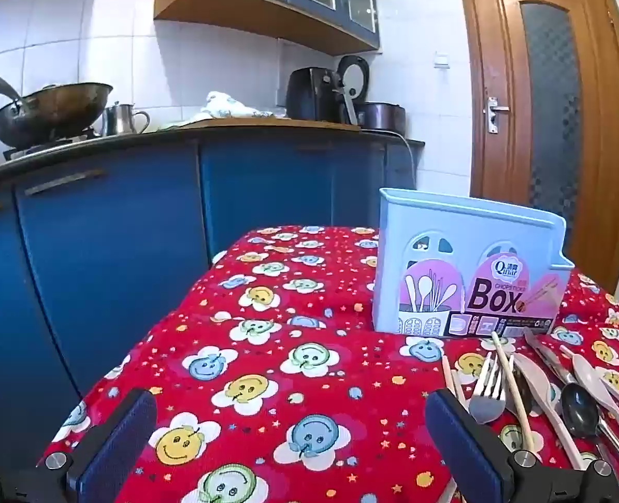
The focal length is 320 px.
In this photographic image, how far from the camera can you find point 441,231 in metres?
0.22

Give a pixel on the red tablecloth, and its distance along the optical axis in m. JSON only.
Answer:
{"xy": [281, 410], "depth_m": 0.169}

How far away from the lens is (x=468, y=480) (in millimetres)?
63

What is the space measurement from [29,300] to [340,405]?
54.0 cm

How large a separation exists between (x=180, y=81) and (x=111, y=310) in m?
0.91

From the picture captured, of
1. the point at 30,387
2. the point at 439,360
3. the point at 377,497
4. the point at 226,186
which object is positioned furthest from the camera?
the point at 226,186

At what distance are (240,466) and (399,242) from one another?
0.599 ft

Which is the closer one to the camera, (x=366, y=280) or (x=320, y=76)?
(x=366, y=280)

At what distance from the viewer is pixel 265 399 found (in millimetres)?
177

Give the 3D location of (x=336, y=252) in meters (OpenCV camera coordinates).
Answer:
(0.037, 0.001, 0.440)

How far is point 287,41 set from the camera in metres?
1.35

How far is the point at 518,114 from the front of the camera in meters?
1.14

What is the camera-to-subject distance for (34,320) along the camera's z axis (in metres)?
0.40

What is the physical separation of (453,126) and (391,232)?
145.9 cm

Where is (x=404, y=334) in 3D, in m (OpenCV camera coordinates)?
(0.079, 0.067, 0.250)

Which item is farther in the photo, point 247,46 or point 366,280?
point 247,46

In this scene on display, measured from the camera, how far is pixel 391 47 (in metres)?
1.43

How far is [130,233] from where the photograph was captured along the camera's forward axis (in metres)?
0.54
